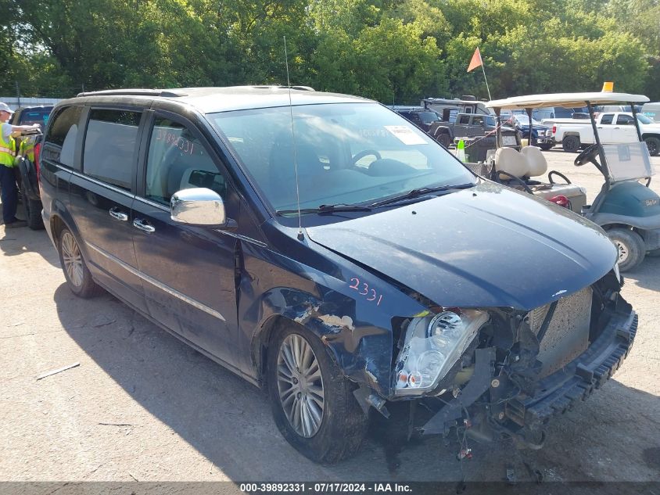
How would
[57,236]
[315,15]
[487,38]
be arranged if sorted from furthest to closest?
[487,38]
[315,15]
[57,236]

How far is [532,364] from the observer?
2.64 m

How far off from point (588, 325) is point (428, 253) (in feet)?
3.79

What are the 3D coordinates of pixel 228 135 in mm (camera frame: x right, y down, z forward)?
(-608, -671, 3459)

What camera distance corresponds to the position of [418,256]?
2.75 meters

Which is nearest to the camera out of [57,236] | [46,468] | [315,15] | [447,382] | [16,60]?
[447,382]

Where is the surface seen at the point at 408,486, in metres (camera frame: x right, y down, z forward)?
(0.39, 1.19, 2.87)

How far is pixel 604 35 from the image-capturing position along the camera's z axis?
4173 cm

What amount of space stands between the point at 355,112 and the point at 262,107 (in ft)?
2.48

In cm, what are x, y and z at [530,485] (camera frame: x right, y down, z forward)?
(98, 117, 283)

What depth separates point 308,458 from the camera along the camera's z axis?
3.04 meters

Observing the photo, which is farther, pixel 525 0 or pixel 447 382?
pixel 525 0

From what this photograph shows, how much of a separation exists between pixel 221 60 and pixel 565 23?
91.7ft

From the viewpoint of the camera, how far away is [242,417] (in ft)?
11.7

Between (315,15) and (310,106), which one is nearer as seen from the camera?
(310,106)

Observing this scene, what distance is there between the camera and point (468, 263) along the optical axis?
271cm

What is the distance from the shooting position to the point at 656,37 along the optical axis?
51.2 m

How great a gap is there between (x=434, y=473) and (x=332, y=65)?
96.1 feet

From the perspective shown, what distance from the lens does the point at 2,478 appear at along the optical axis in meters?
3.08

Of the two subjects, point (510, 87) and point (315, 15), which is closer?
point (315, 15)

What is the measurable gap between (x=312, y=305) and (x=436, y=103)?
24269mm

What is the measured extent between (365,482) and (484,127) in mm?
20322

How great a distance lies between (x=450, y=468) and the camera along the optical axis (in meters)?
3.00
